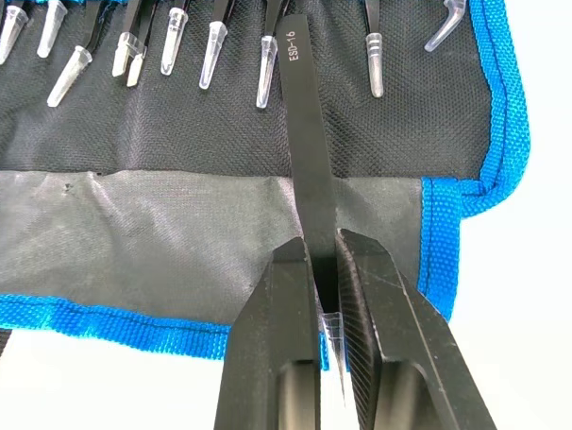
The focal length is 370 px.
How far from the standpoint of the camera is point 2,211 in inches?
4.66

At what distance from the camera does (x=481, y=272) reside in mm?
114

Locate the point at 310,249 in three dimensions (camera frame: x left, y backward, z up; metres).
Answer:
(-0.006, -0.095, -0.009)

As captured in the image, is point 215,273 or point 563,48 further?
point 563,48

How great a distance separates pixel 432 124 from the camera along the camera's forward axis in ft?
0.38

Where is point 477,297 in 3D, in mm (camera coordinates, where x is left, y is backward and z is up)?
(-58, -113, -25)

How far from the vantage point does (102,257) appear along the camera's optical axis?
0.11m

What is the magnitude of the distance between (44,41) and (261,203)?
0.335ft

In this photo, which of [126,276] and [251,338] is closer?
[251,338]

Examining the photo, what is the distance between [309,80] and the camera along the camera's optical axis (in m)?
0.11

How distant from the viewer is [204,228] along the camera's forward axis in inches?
4.42

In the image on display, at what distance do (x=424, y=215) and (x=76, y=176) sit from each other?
4.30 inches

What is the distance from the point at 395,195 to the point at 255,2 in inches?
3.31

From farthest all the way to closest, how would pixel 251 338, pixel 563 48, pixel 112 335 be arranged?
pixel 563 48, pixel 112 335, pixel 251 338

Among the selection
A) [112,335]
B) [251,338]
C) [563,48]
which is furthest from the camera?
[563,48]

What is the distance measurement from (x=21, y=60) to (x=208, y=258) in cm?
10.4

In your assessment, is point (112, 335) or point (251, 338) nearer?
point (251, 338)

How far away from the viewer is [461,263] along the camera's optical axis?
0.12m

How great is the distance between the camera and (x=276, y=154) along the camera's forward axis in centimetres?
11.6

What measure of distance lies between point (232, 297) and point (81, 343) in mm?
50

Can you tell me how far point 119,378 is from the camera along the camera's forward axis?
11.0 centimetres

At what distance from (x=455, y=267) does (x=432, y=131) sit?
0.04 metres

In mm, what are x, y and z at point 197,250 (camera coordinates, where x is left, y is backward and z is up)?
(26, -111, -11)
